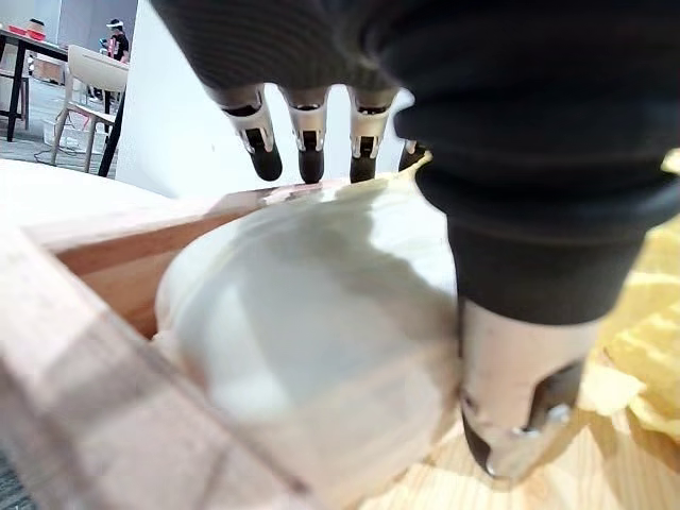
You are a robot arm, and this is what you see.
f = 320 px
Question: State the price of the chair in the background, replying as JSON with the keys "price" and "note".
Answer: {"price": null, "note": "The photo doesn't show what the chair cost."}

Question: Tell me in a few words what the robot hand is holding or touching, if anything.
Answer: Apparently a large, smooth whitish object

Question: Need the closer of the point at <320, 351> and the point at <635, 329> to the camera.
Answer: The point at <320, 351>

Question: the point at <640, 230> vs the point at <422, 367>, which is further away
Answer: The point at <422, 367>

Question: How far is the point at <640, 230> to the point at <320, 351>?
Answer: 2.6 inches

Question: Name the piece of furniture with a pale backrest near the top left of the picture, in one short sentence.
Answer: It is a light-coloured chair.

Question: I need to know which of the point at <236, 303> and the point at <241, 120> is farther from the camera.
Answer: The point at <241, 120>

